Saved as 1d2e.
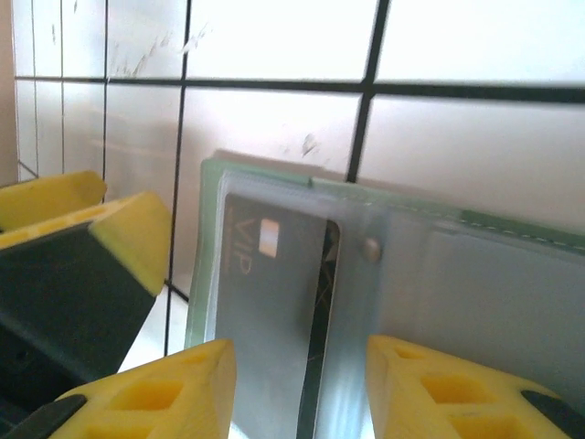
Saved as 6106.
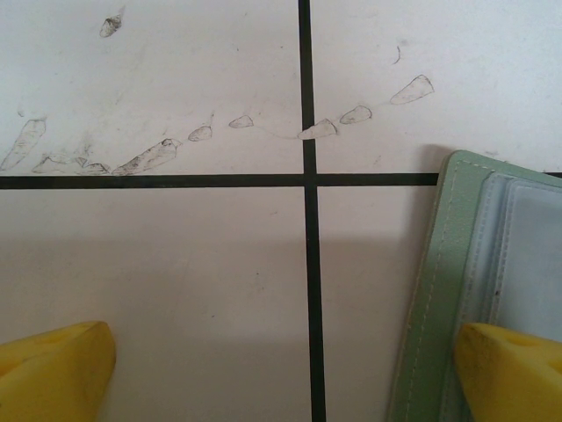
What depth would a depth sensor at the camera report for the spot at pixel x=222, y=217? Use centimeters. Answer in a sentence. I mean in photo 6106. The scene depth at the spot at pixel x=222, y=217 is 10.3 cm.
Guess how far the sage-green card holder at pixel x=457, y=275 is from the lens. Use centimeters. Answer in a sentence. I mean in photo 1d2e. The distance from the camera to the sage-green card holder at pixel x=457, y=275 is 8.4 cm.
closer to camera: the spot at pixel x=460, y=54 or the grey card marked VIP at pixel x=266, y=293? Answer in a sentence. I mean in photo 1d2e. Measured from the camera, the closer of the spot at pixel x=460, y=54 and the grey card marked VIP at pixel x=266, y=293 is the spot at pixel x=460, y=54.
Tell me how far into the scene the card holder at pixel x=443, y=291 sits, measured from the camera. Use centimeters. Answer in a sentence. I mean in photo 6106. Judging by eye, the card holder at pixel x=443, y=291 is 9.6 cm from the camera.
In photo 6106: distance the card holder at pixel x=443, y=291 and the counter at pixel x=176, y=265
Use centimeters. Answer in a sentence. The card holder at pixel x=443, y=291 and the counter at pixel x=176, y=265 are 7.6 cm apart.
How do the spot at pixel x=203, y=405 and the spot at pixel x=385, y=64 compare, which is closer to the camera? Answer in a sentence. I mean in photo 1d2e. Measured from the camera, the closer of the spot at pixel x=203, y=405 and the spot at pixel x=385, y=64 is the spot at pixel x=203, y=405.
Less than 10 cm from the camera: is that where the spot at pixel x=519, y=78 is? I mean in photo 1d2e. yes
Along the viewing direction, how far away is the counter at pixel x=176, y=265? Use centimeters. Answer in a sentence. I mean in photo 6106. From where the picture was taken, the counter at pixel x=176, y=265 is about 10.0 cm away.
